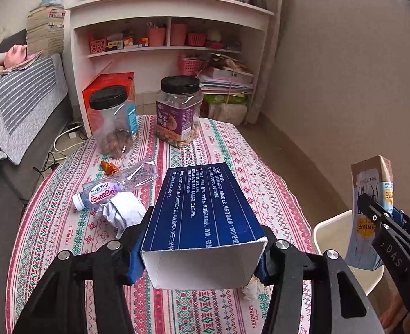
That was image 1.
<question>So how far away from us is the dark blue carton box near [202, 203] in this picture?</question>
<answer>Around 0.103 metres.</answer>
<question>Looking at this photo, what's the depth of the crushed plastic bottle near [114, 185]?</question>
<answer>Around 0.291 metres.</answer>
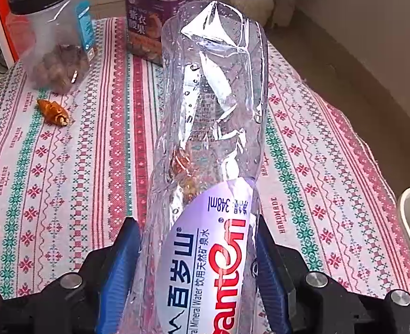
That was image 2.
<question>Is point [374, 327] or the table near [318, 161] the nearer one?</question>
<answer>Point [374, 327].</answer>
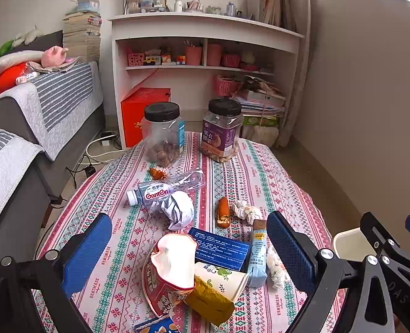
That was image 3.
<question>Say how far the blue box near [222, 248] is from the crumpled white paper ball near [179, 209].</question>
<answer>Around 0.102 metres.</answer>
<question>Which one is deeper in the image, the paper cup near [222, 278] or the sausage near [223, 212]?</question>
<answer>The sausage.</answer>
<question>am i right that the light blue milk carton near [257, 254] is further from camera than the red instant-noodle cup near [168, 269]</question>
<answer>Yes.</answer>
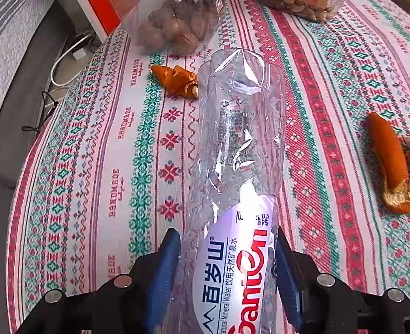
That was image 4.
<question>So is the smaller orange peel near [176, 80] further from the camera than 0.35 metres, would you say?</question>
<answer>No.</answer>
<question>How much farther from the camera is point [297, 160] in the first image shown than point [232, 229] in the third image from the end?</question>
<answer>0.804 metres.</answer>
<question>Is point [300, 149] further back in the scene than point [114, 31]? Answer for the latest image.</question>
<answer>No.</answer>
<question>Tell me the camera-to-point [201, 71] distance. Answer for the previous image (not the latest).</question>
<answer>Around 1.230 metres.</answer>
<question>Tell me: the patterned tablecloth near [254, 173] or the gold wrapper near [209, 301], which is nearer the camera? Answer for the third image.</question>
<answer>The gold wrapper.</answer>
